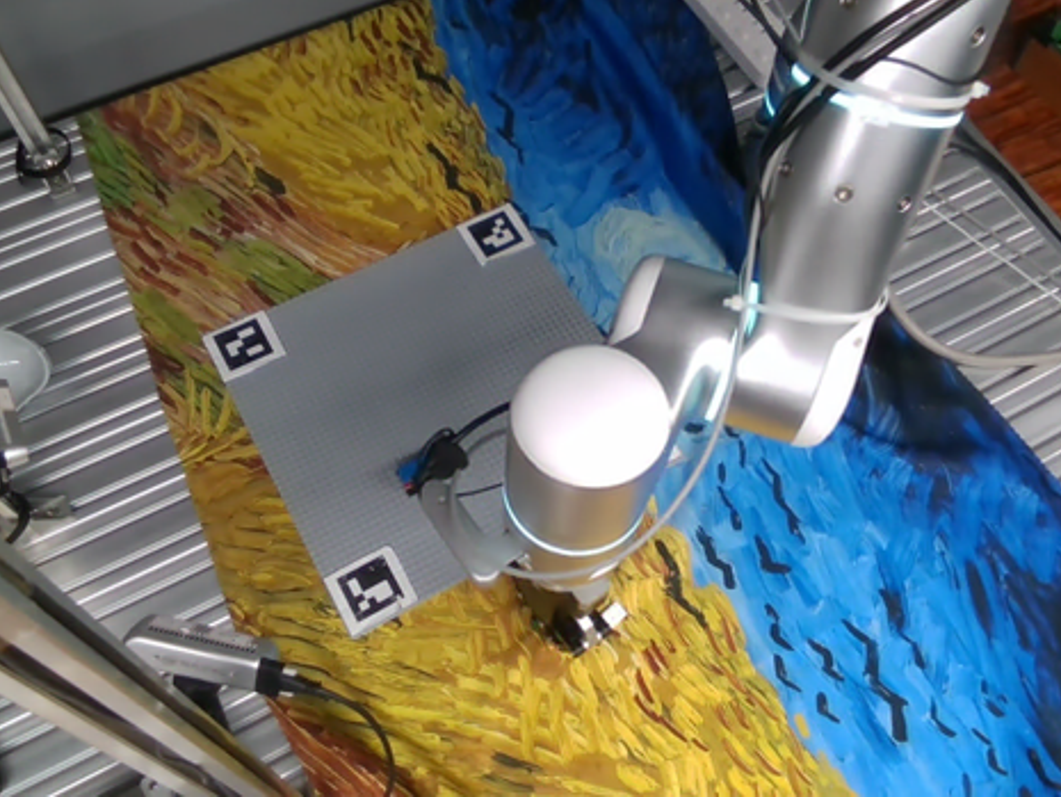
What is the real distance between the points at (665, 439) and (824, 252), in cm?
15.2
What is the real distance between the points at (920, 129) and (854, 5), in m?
0.077
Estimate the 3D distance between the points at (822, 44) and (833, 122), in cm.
4.3
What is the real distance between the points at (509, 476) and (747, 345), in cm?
17.4
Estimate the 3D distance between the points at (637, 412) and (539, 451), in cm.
5.9
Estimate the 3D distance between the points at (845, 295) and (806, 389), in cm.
6.7
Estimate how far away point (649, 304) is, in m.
0.672
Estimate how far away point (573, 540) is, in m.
0.675
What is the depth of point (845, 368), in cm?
66.7
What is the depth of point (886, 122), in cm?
58.0
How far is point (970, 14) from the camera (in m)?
0.551
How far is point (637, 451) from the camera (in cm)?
58.0
